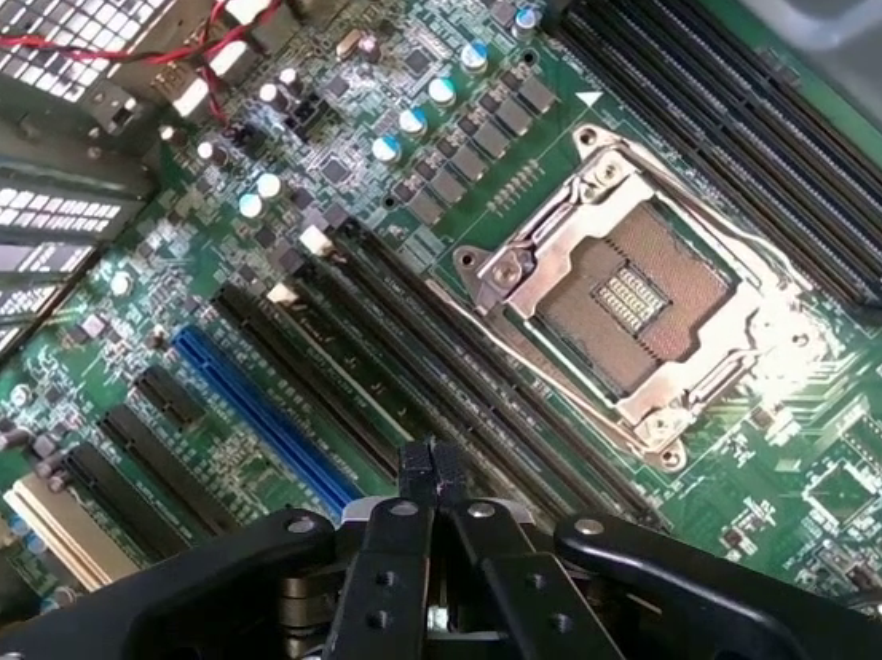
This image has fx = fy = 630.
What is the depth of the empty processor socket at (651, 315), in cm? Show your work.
Real size ≈ 8.2 cm
Edge pixels: (539, 208), (726, 387)
Size in the image = √((726 − 539)² + (387 − 208)²) = 259 px
Depth = focal length × real size ÷ size in the image = 630 × 8.2 ÷ 259 = 19.9 cm
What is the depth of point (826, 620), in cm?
7.7
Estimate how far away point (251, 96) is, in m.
0.219
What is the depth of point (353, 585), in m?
0.084
